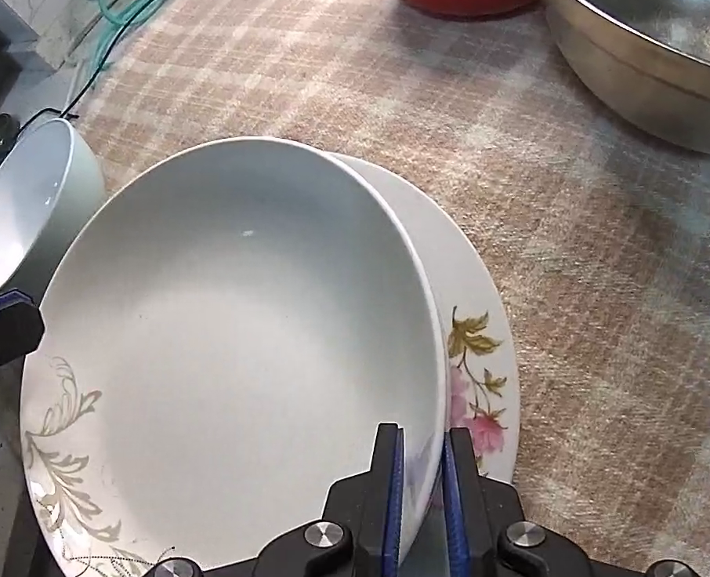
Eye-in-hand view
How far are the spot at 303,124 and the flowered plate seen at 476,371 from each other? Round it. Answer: Around 15 cm
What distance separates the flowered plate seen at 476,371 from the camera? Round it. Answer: Around 14 cm
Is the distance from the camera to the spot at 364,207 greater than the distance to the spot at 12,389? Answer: Nope
